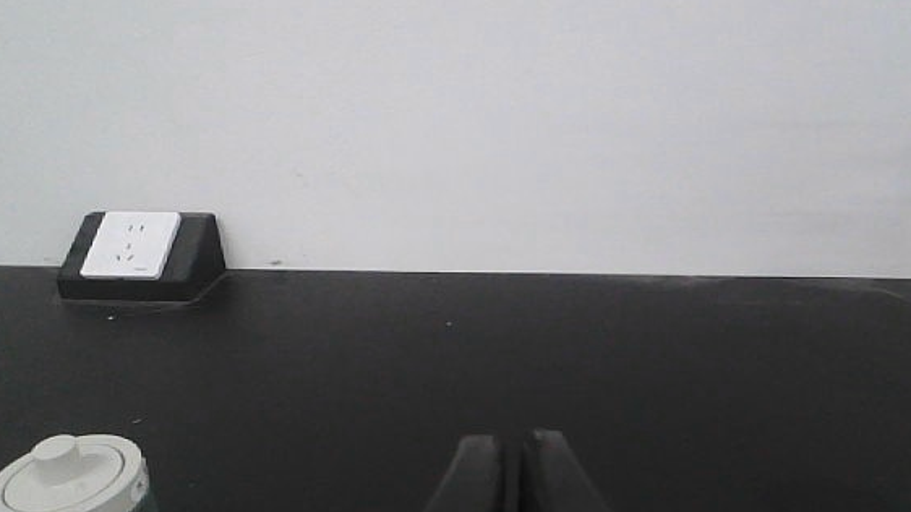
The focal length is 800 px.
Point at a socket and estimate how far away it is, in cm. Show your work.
Location: (135, 251)
Edges: (91, 244), (171, 244)
Size in pixels = 171 − 91 = 80 px
Physical size ≈ 8.8 cm
Depth = focal length × physical size ÷ size in pixels = 800 × 8.8 ÷ 80 = 88.0 cm
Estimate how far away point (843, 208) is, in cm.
84.3
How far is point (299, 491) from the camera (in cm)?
56.0
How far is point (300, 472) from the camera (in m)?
0.579
